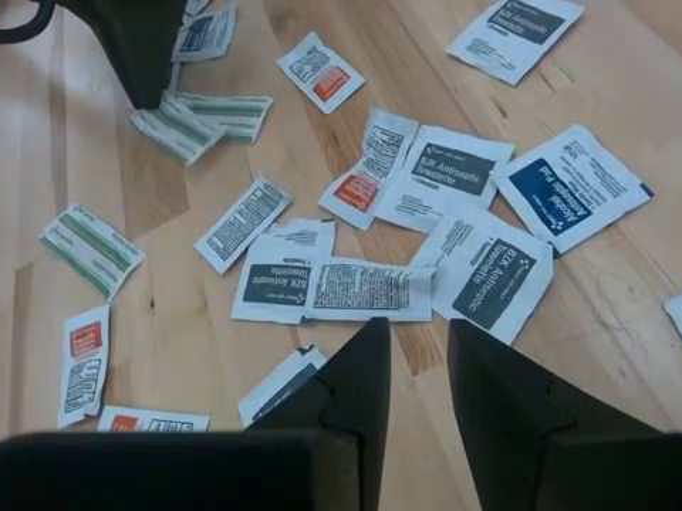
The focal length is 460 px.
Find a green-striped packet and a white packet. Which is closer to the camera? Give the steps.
Green-striped packet: pixel (80, 239), depth: about 29.5 cm
White packet: pixel (351, 198), depth: about 23.8 cm
Comparison: 23.8 < 29.5
Answer: white packet
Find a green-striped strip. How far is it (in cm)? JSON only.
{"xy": [54, 249], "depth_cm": 29.9}
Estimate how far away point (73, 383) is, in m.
0.248
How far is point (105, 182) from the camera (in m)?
0.310
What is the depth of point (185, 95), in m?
0.319
